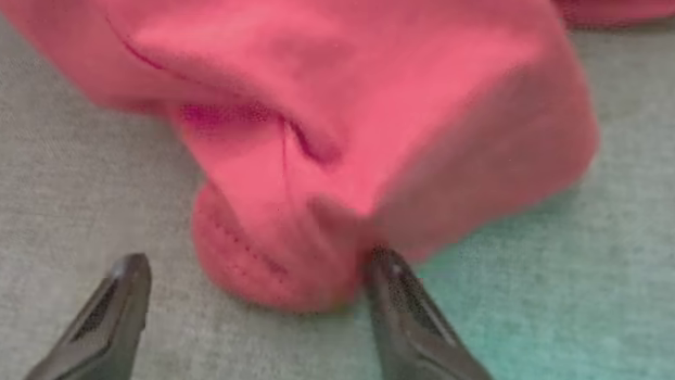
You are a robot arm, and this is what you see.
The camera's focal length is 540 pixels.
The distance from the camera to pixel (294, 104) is 10 centimetres.
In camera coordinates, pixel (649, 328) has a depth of 10 centimetres.
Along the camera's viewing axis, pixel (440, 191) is 11 centimetres out.
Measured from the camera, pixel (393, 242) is 11 centimetres away.
